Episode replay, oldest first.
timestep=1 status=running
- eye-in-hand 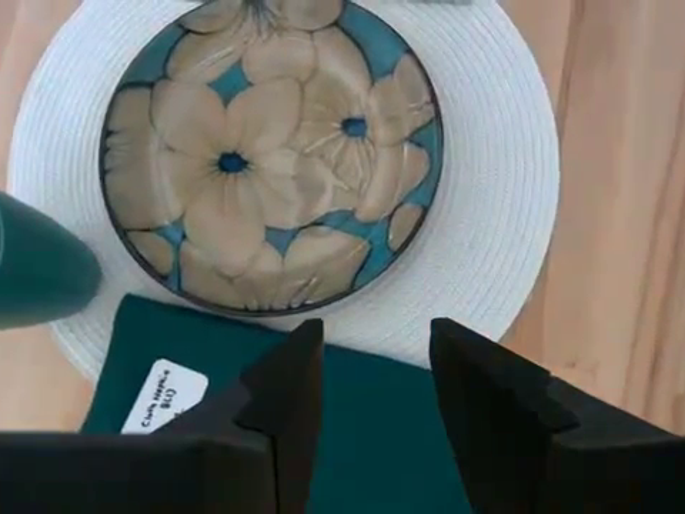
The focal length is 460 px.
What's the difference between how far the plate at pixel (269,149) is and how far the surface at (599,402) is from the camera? Looks like 0.234 m.
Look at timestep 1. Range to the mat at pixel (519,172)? It's about 0.297 m away.
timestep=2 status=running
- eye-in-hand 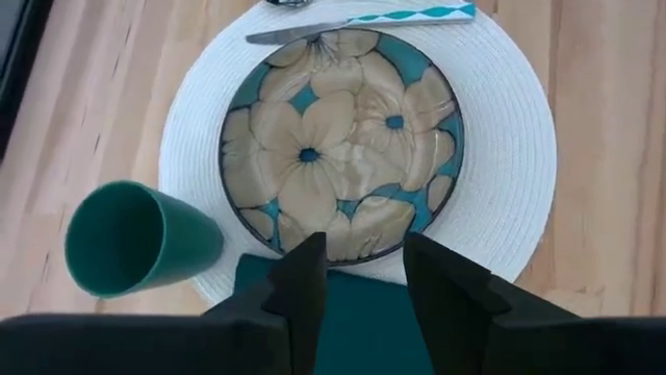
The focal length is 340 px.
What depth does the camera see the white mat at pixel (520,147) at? It's about 0.283 m away.
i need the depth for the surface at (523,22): Depth: 0.307 m.
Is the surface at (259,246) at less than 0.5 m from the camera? Yep
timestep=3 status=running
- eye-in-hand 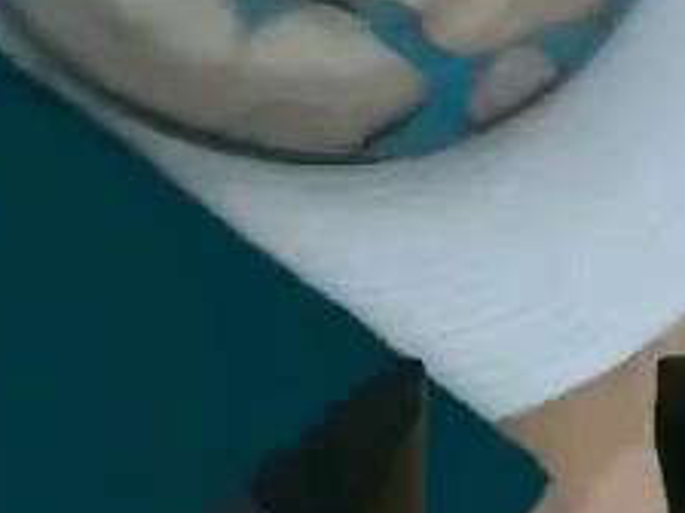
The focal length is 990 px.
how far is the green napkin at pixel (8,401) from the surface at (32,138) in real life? I get 0.071 m.
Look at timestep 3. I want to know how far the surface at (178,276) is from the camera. The depth is 0.283 m.
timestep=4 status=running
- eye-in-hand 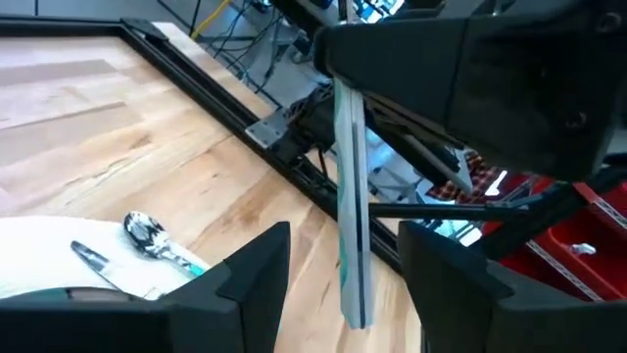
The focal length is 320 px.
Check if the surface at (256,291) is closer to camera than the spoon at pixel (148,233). Yep
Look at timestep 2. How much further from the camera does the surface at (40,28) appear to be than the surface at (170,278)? Around 0.182 m, I think.
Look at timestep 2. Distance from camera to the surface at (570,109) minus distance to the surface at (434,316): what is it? The surface at (570,109) sits 0.202 m further back.
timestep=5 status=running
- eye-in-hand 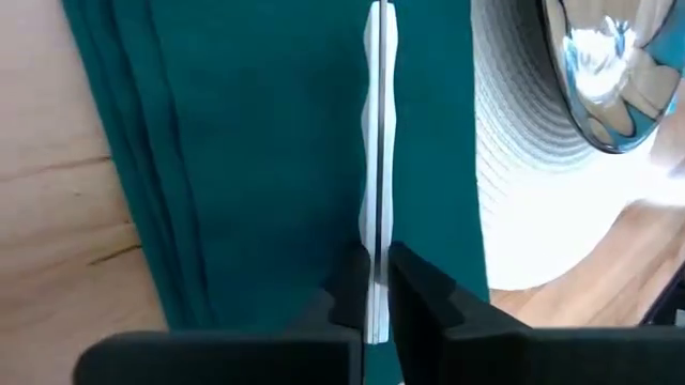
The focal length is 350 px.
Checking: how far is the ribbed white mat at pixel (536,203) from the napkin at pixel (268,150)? It comes to 0.147 m.
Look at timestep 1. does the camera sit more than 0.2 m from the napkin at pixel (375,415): Yep
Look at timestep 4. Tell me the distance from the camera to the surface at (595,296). Looks like 1.540 m.
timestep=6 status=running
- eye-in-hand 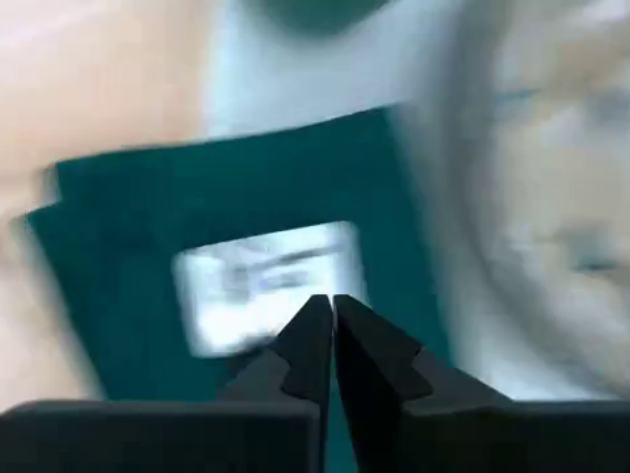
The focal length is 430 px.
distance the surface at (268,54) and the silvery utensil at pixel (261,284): It's about 0.077 m.
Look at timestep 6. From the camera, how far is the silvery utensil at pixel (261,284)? 0.136 m or so.
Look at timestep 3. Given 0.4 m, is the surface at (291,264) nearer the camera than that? Yep
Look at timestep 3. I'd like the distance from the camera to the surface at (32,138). Maybe 0.282 m.
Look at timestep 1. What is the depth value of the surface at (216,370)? It's about 0.280 m away.
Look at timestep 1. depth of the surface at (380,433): Approximately 0.269 m.
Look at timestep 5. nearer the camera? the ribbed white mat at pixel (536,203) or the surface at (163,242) Going with the surface at (163,242).
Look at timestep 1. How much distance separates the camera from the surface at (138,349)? Roughly 0.282 m.
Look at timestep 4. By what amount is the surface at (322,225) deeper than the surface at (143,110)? It's 0.084 m farther away.
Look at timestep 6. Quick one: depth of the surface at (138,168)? 0.130 m.
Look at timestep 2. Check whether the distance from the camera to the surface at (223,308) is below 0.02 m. Nope
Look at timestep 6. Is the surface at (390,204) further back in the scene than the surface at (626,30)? Nope
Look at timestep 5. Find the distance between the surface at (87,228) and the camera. Estimated at 0.077 m.
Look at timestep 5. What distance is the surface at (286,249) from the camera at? Maybe 0.104 m.
